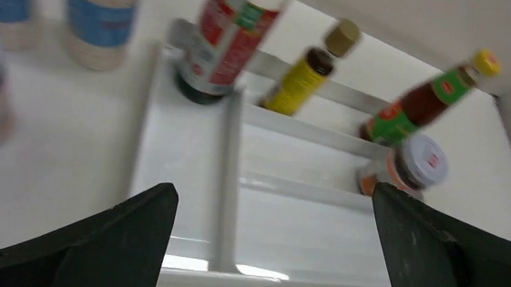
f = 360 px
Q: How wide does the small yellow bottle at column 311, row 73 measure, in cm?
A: Roughly 3.3 cm.
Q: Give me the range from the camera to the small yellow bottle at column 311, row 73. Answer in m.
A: Roughly 0.360 m.
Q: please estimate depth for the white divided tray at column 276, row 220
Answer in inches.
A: Roughly 15.0 in.
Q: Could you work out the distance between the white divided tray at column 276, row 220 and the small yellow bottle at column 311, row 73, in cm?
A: Roughly 15.8 cm.
